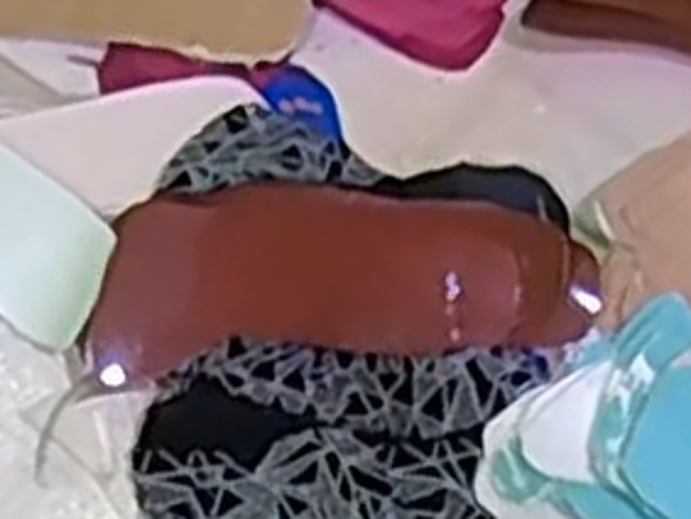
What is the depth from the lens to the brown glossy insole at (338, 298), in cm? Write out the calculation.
Edges: (91, 311), (599, 265)
Actual span across the line of sight ≈ 20.6 cm
Apparent span = √((599 - 91)² + (311 - 265)²) = 510 px
Focal length ≈ 1670 px
Distance from the camera = focal length × actual span / apparent span = 1670 × 20.6 / 510 = 67.5 cm
